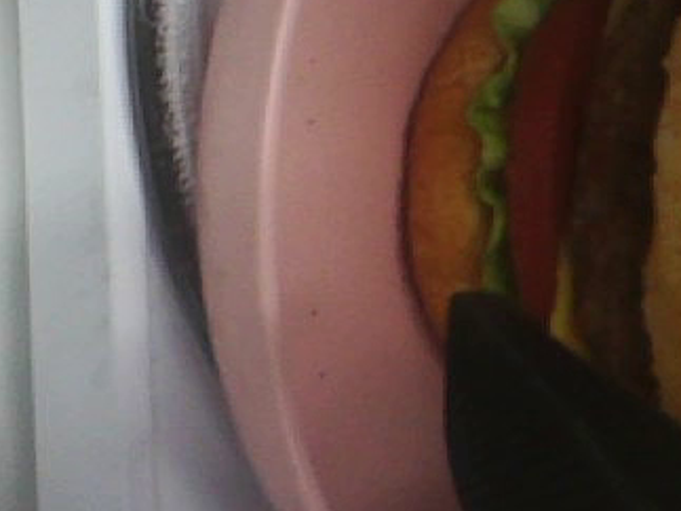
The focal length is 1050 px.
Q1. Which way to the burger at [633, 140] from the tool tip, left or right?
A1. right

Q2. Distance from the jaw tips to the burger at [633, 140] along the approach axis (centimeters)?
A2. approx. 6.5 cm

